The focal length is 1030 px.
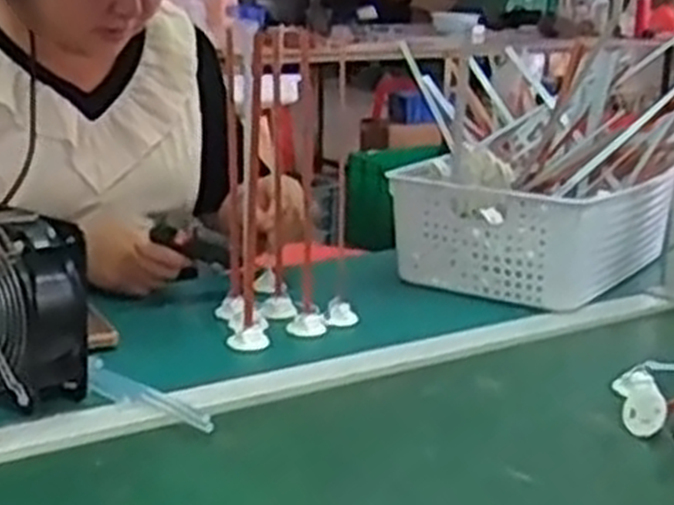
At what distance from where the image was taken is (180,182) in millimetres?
1336

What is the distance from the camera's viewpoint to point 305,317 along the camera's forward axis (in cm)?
104.3

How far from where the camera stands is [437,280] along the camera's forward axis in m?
1.206

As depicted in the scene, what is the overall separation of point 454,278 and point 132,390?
0.459 m

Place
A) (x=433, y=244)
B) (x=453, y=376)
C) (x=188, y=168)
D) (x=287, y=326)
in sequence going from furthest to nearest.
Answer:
(x=188, y=168)
(x=433, y=244)
(x=287, y=326)
(x=453, y=376)

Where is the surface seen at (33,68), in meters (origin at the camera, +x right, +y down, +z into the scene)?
(-0.372, -0.225, 1.267)

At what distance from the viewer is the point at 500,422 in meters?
0.859

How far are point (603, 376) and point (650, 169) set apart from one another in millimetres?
433

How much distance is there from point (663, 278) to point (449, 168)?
29.6 cm

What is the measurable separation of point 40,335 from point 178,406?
0.405 ft

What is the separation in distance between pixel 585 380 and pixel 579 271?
0.631ft

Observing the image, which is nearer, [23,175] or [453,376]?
[453,376]

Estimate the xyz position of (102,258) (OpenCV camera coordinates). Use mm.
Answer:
(-251, 7, 1107)

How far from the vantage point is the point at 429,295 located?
1.180 metres

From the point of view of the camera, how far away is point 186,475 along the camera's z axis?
0.743 m

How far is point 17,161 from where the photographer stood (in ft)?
3.995

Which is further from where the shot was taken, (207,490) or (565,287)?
(565,287)

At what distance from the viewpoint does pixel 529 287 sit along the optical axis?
113.3cm

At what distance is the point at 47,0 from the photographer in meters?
1.291

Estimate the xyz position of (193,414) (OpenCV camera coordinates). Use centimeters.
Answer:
(-11.5, 13.0, 82.3)

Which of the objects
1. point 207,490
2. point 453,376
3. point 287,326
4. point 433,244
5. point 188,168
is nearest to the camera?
point 207,490

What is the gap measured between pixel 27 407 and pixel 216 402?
15.0cm
